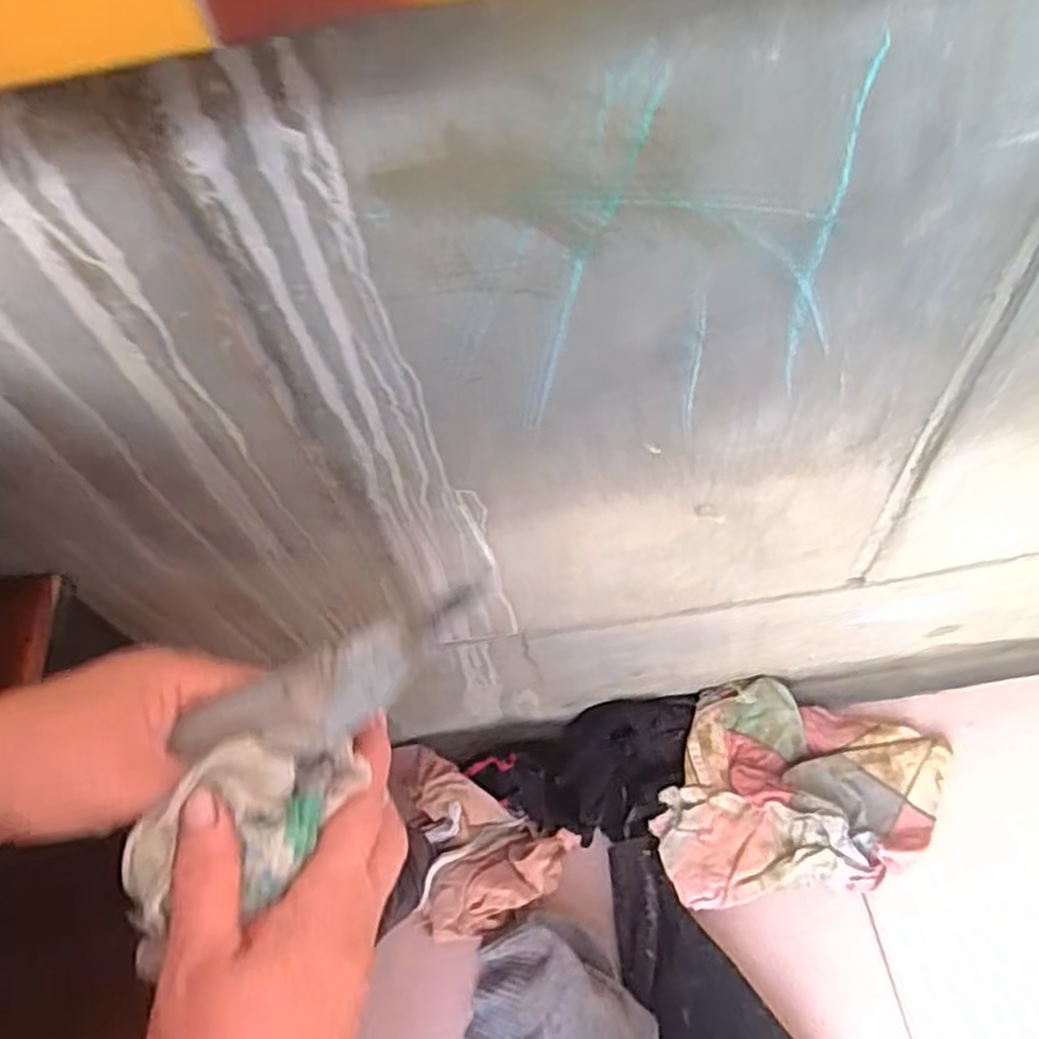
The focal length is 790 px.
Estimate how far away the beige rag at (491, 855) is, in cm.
93.8
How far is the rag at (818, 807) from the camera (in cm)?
92.4
